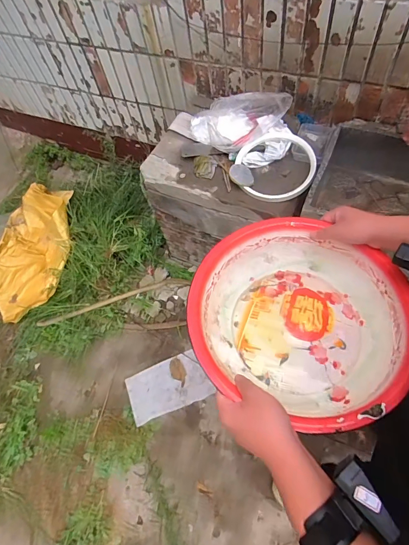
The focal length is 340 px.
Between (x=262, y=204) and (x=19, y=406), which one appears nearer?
(x=262, y=204)

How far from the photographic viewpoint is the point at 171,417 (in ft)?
4.735

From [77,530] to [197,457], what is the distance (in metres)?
0.462

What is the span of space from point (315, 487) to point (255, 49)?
4.018 feet

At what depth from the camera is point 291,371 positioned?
0.591 metres

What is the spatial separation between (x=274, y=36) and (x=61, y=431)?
5.489 ft

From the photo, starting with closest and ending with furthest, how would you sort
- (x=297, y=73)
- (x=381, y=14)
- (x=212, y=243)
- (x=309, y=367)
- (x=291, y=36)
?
(x=309, y=367) → (x=381, y=14) → (x=291, y=36) → (x=297, y=73) → (x=212, y=243)

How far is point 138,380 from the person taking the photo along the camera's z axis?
1.516 m

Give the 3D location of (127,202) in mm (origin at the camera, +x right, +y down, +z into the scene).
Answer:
(-394, -377, 1749)

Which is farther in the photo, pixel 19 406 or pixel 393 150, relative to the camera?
pixel 19 406

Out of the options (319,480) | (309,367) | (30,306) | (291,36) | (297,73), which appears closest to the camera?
(319,480)

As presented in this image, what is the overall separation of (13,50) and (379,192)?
1.817 metres

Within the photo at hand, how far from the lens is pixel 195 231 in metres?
1.435

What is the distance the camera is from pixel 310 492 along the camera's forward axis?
38.7 centimetres

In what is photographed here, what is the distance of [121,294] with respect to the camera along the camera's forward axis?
1.704 metres

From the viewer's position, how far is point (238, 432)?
444mm

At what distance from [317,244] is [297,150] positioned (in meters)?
0.631

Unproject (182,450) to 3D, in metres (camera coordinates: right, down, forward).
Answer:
(-0.079, 0.658, 1.385)

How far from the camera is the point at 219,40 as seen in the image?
3.689 ft

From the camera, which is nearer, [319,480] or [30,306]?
[319,480]

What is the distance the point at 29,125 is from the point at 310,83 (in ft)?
5.852

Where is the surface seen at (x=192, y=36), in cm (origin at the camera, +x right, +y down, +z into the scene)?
(-4.4, -86.6, 114.9)

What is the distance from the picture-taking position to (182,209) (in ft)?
4.249
